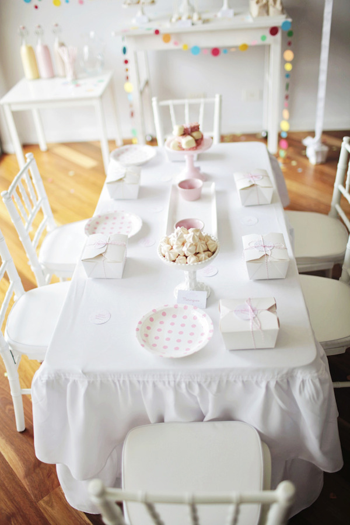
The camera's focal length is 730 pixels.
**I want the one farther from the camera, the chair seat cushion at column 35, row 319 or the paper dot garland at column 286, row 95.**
The paper dot garland.

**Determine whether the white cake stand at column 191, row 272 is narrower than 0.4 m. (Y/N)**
Y.

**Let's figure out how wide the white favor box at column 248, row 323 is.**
~0.17 m.

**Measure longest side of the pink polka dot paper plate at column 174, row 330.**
~0.23 m.

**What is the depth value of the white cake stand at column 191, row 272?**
~2.24 m.

